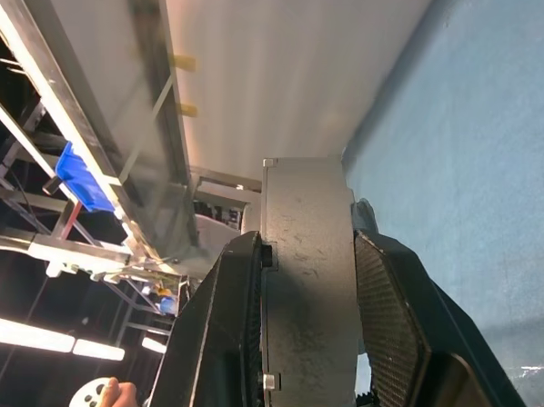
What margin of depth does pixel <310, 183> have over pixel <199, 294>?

35 millimeters behind.

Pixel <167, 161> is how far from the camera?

I'd say 868 millimeters.

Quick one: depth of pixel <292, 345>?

The depth is 93 millimeters.

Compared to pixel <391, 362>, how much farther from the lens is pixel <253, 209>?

by 42 millimeters

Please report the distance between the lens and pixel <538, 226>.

225 millimeters, roughly.

